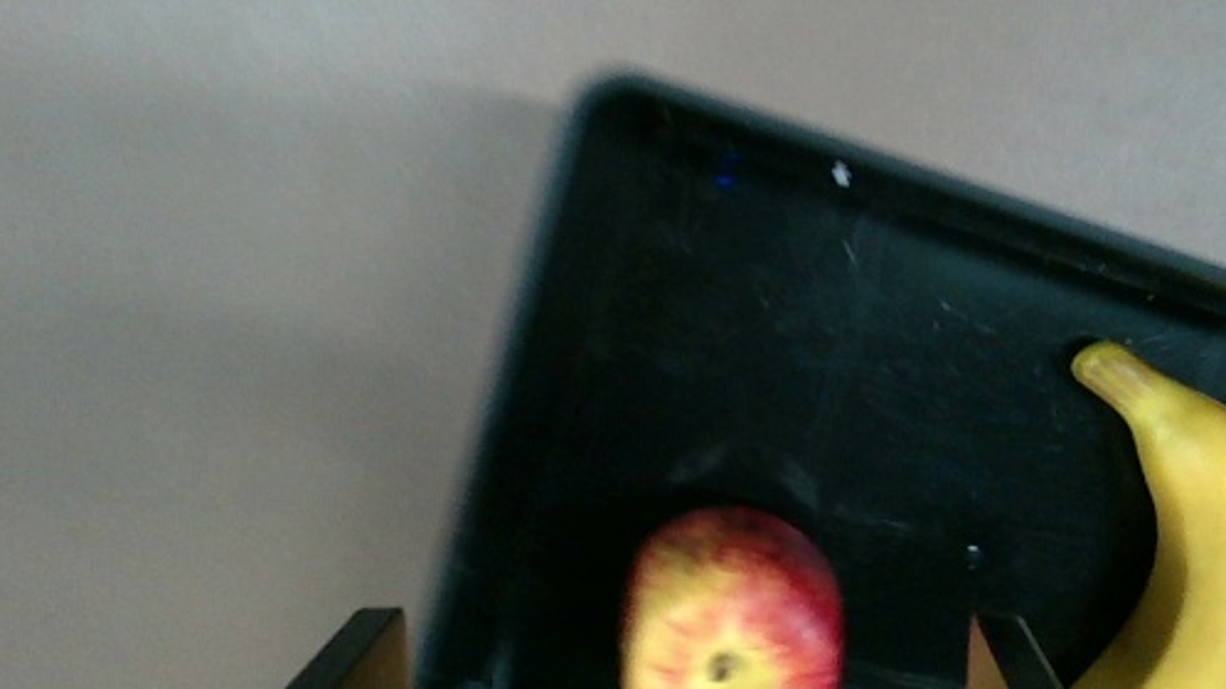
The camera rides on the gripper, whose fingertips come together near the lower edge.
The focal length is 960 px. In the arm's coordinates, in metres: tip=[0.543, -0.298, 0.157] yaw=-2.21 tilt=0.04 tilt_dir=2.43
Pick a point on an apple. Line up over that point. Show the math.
Apple: at (729, 631)
Where the gripper would land: (720, 426)
Offset right in the picture ≈ 0.004 m
Offset up in the picture ≈ -0.044 m
Picture right, in the arm's axes = (cos(yaw), sin(yaw)) = (cos(-2.21), sin(-2.21)) = (-0.597, -0.803)
Picture up, in the arm's axes = (-sin(yaw), cos(yaw)) = (0.803, -0.597)
Move = offset right × picture right + offset up × picture up = 0.004 × (-0.597, -0.803) + (-0.044) × (0.803, -0.597) = (-0.038, 0.023) m
Target = tip + move = (0.543, -0.298) + (-0.038, 0.023) = (0.505, -0.275) m
Distance to move = √((-0.038)² + 0.023²) = 0.044 m
Already lined up (within 0.02 m)? 0.044 ≥ 0.02, so no
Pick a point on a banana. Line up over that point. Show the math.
Banana: at (1205, 557)
Where the gripper would land: (720, 426)
Offset right in the picture ≈ 0.149 m
Offset up in the picture ≈ -0.035 m
Picture right, in the arm's axes = (cos(yaw), sin(yaw)) = (cos(-2.21), sin(-2.21)) = (-0.597, -0.803)
Picture up, in the arm's axes = (-sin(yaw), cos(yaw)) = (0.803, -0.597)
Move = offset right × picture right + offset up × picture up = 0.149 × (-0.597, -0.803) + (-0.035) × (0.803, -0.597) = (-0.117, -0.099) m
Target = tip + move = (0.543, -0.298) + (-0.117, -0.099) = (0.426, -0.397) m
Distance to move = √((-0.117)² + (-0.099)²) = 0.153 m
Already lined up (within 0.02 m)? 0.153 ≥ 0.02, so no
